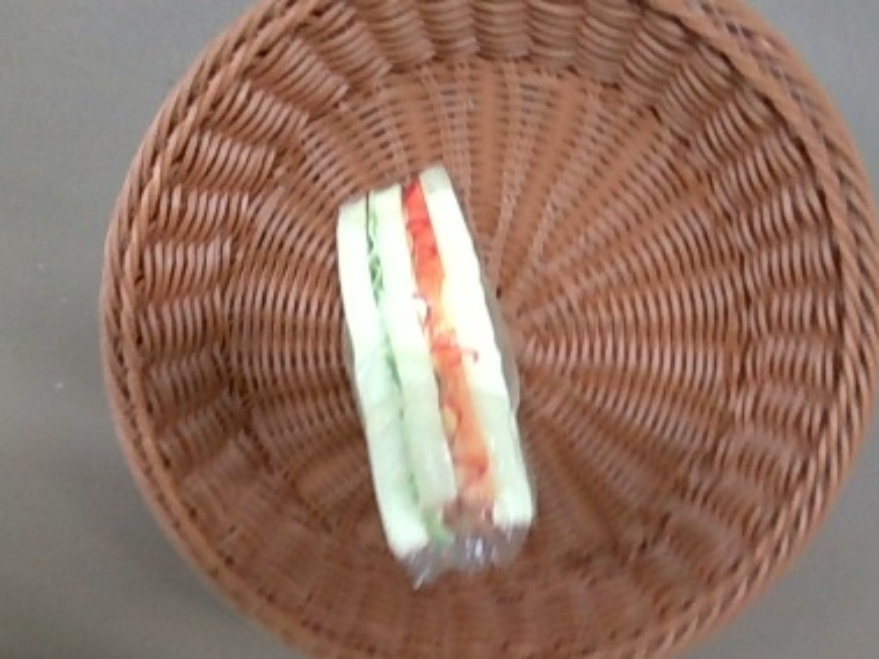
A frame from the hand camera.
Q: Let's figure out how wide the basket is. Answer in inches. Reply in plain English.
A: I'd estimate 11.4 inches.
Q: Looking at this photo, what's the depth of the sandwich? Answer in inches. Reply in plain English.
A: Maybe 11.7 inches.
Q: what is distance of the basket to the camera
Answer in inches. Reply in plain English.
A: 14.0 inches from the camera.
